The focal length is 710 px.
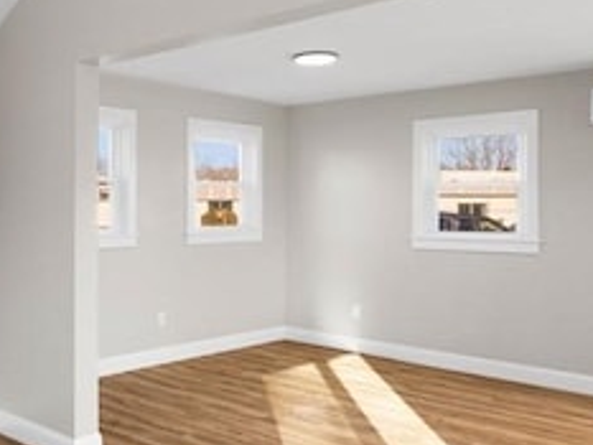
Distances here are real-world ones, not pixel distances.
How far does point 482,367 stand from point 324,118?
8.89ft

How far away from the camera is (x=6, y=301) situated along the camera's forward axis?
4.03m

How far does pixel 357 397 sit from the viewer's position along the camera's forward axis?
208 inches

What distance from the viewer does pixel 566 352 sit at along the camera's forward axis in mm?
5830

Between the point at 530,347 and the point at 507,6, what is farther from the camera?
the point at 530,347

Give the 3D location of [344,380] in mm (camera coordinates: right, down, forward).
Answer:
(335, 1248, 5802)

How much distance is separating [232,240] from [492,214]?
90.6 inches

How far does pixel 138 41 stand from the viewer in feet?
10.8

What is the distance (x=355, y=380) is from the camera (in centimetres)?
582

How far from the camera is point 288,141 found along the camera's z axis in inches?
291

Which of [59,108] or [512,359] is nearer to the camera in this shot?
[59,108]

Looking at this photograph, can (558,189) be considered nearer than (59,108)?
No

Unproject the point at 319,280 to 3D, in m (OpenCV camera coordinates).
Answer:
(0.17, 0.58, 7.22)

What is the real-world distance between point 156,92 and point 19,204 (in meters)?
2.36

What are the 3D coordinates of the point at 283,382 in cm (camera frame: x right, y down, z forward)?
(-14, 126, 566)

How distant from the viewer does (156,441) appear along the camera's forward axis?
13.6ft

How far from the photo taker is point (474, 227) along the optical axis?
251 inches

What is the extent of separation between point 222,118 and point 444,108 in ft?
6.45

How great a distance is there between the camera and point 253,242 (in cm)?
705

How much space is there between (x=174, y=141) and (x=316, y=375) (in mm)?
2342

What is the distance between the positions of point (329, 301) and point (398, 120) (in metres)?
1.87
